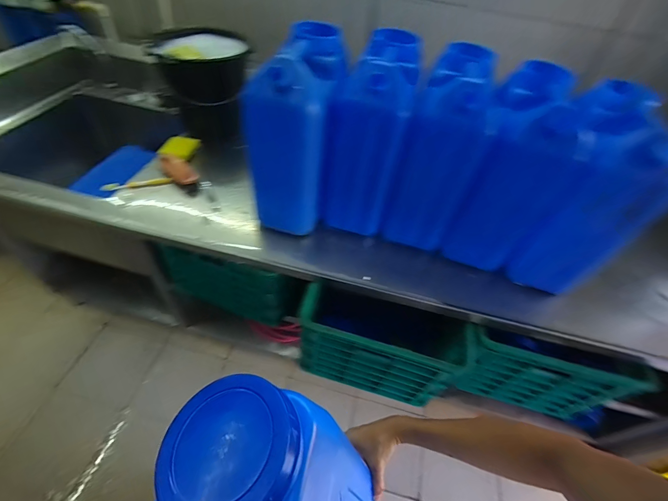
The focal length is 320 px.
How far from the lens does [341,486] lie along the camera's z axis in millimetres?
341

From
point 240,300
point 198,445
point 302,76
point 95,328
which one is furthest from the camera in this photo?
point 95,328

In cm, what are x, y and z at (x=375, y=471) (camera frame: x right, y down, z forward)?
(6.4, 34.4, 49.9)

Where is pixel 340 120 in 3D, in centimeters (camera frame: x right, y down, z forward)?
(1.3, -27.1, 66.8)

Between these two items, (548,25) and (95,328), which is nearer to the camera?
(548,25)

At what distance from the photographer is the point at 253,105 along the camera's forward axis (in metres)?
0.616

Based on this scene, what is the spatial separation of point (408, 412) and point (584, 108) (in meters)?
1.212

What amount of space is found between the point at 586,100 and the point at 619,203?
22.7 cm

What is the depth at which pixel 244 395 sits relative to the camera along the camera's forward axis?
295 millimetres

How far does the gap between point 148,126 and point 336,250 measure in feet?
3.087

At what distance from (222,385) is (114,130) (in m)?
1.356

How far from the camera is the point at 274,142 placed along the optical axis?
0.668 metres

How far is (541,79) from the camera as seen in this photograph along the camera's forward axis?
0.678 m

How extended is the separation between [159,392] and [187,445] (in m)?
1.241

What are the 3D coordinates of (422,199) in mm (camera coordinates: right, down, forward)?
(211, -122, 770)

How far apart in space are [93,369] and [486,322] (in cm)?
151.6

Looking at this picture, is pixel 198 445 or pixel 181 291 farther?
pixel 181 291

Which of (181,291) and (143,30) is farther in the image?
(143,30)

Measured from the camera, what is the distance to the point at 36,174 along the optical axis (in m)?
1.583

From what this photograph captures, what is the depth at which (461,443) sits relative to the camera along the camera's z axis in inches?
17.73

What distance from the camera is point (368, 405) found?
1340 mm

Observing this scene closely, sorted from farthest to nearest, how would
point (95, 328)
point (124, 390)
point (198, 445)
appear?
point (95, 328)
point (124, 390)
point (198, 445)

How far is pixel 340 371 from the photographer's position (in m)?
0.903
